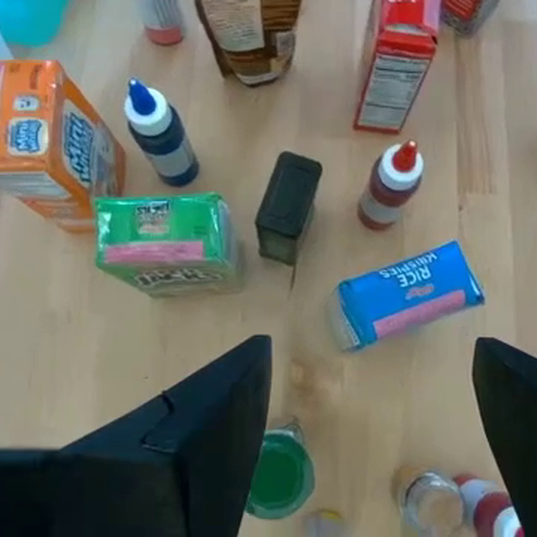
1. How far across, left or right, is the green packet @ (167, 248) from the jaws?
Maybe 0.097 metres to the left.
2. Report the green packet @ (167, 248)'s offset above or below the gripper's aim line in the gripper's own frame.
Move the gripper 0.022 metres down.
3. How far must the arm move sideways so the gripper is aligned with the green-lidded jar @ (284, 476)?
Probably 0.033 metres to the left.
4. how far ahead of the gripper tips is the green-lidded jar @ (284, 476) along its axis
That'd be 0.108 metres.
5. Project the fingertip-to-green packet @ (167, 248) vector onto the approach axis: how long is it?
About 0.155 metres.
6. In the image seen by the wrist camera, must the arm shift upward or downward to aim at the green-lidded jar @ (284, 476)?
Down, in the camera frame.
